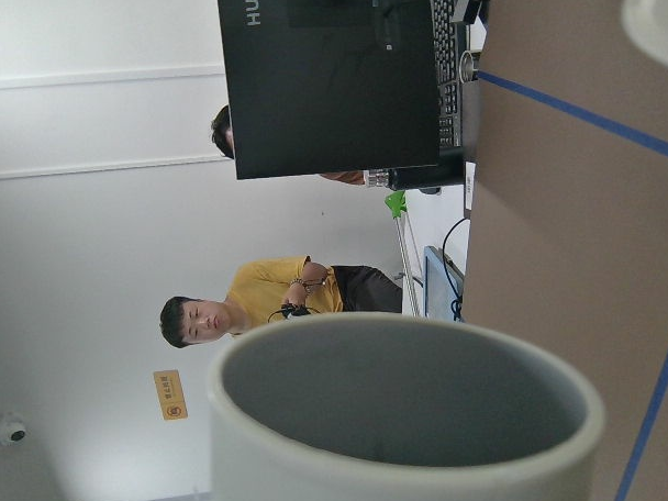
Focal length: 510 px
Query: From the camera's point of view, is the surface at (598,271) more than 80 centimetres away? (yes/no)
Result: no
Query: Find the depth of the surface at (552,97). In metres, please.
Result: Somewhere near 0.533 metres.
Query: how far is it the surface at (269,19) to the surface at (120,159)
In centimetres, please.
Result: 206.0 centimetres
